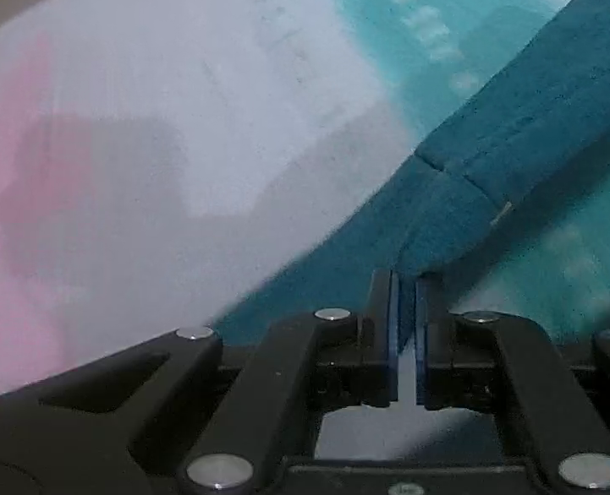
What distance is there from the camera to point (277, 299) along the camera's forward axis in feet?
0.926

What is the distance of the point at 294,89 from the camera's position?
1.065ft

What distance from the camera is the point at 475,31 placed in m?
0.304

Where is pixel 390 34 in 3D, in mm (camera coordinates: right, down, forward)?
(44, -112, 318)

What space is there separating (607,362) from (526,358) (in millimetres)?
11

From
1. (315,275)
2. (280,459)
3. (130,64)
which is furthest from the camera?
(130,64)

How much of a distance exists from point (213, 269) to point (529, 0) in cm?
21.4

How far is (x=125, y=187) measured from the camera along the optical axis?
336 millimetres

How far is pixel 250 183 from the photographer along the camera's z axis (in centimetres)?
31.4

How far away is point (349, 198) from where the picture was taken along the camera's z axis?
0.295m

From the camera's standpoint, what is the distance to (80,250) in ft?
1.090

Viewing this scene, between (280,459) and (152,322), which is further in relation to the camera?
(152,322)

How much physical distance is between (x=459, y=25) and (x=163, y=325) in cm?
21.5

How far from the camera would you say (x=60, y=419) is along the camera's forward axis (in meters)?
0.069

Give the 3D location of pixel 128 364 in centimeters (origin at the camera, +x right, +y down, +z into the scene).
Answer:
(-2.5, 1.7, 8.6)

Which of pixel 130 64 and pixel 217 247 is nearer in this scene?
pixel 217 247

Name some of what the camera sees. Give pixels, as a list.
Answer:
- pants (573, 95)

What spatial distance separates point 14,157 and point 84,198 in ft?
0.234
